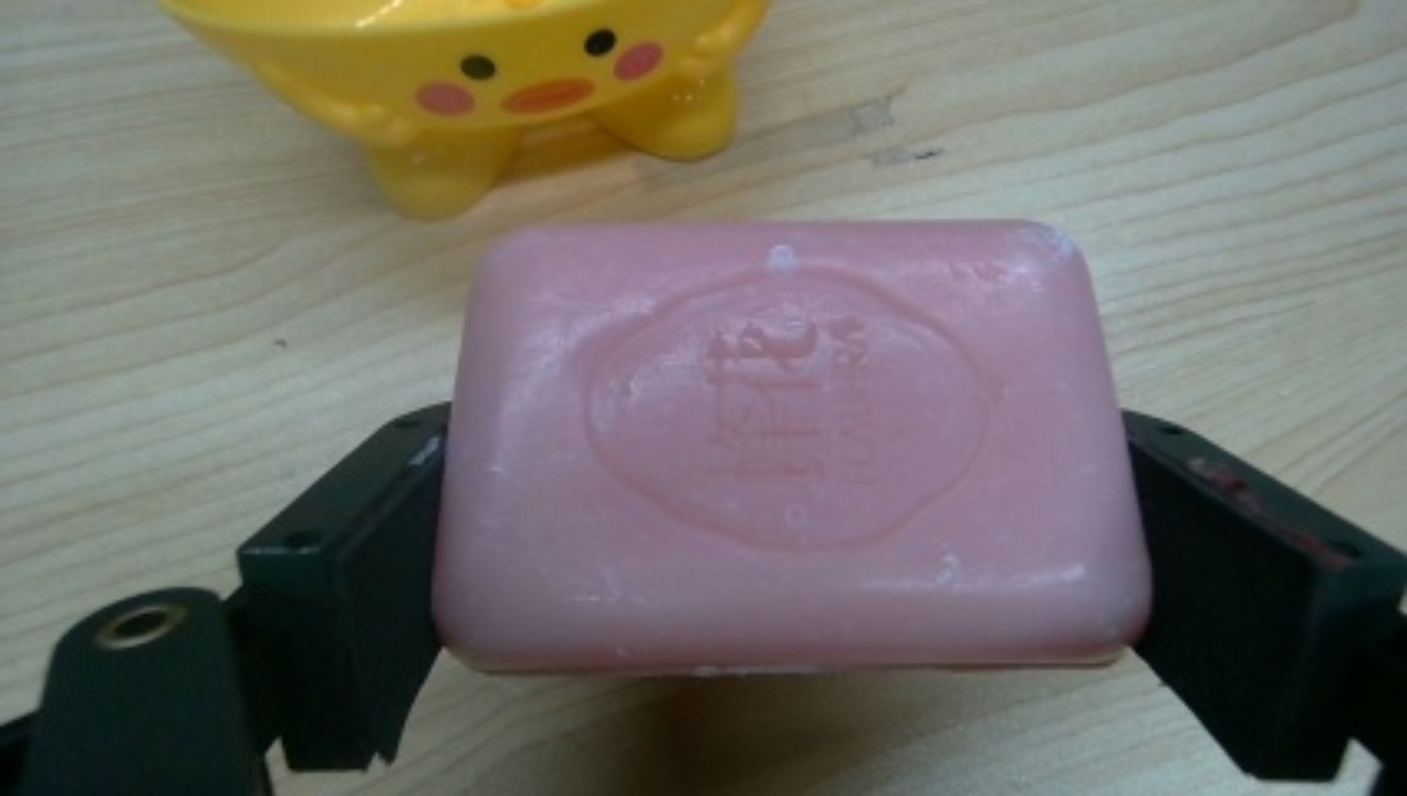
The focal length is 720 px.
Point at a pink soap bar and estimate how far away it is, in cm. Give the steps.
Position in the image: (788, 475)
Edge pixels: (449, 447), (1123, 447)
Size in the image = 1123 − 449 = 674 px
True size ≈ 7.4 cm
Distance from the camera = focal length × true size / size in the image = 720 × 7.4 / 674 = 7.9 cm
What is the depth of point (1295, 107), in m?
0.181
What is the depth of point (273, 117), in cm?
18.0
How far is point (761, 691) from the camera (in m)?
0.131
